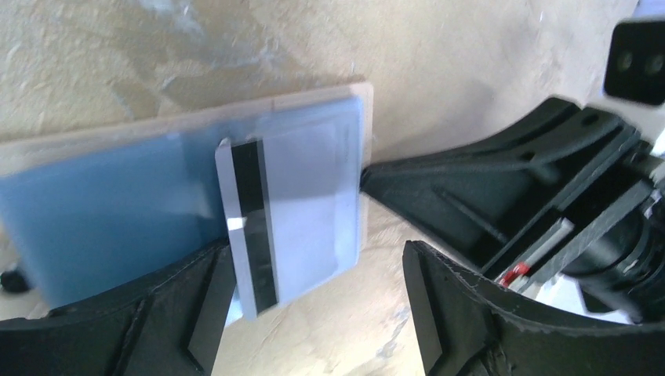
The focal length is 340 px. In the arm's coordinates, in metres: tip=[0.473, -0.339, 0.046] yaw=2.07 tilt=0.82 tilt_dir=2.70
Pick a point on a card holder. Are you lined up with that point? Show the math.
Card holder: at (102, 200)
Where the gripper would land if lowered vertically: (296, 229)
Offset right in the image ≈ -0.071 m
Offset up in the image ≈ 0.033 m
Image right, in the arm's axes = (cos(yaw), sin(yaw)) = (cos(2.07), sin(2.07)) = (-0.479, 0.878)
Image up, in the arm's axes = (-sin(yaw), cos(yaw)) = (-0.878, -0.479)
Move = offset right × image right + offset up × image up = -0.071 × (-0.479, 0.878) + 0.033 × (-0.878, -0.479) = (0.005, -0.078) m
New position = tip + move = (0.473, -0.339) + (0.005, -0.078) = (0.478, -0.417) m
Distance to move = √(0.005² + (-0.078)²) = 0.078 m
Lined up (within 0.02 m)? 0.078 ≥ 0.02, so no
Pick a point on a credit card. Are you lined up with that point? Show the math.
Credit card: at (294, 212)
Where the gripper would land if lowered vertically: (296, 229)
Offset right in the image ≈ -0.001 m
Offset up in the image ≈ 0.009 m
Image right, in the arm's axes = (cos(yaw), sin(yaw)) = (cos(2.07), sin(2.07)) = (-0.479, 0.878)
Image up, in the arm's axes = (-sin(yaw), cos(yaw)) = (-0.878, -0.479)
Move = offset right × image right + offset up × image up = -0.001 × (-0.479, 0.878) + 0.009 × (-0.878, -0.479) = (-0.007, -0.005) m
New position = tip + move = (0.473, -0.339) + (-0.007, -0.005) = (0.466, -0.344) m
Distance to move = √((-0.007)² + (-0.005)²) = 0.009 m
Lined up (within 0.02 m)? 0.009 < 0.02, so yes
